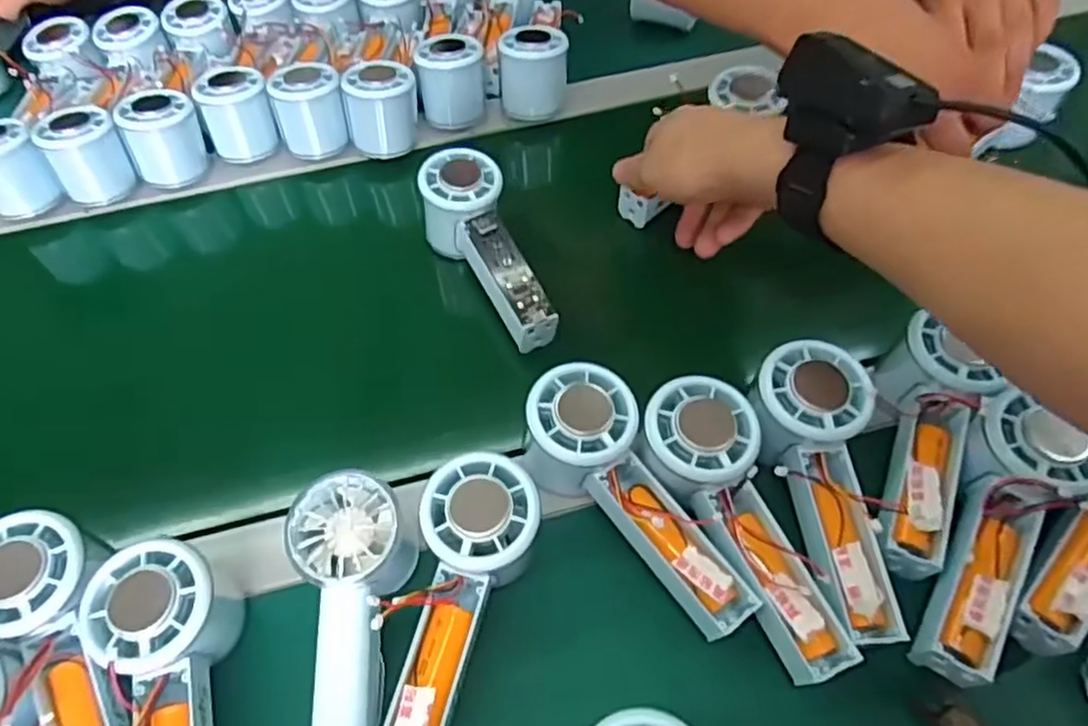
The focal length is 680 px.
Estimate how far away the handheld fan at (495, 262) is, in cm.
46.8
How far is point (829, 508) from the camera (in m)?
0.331
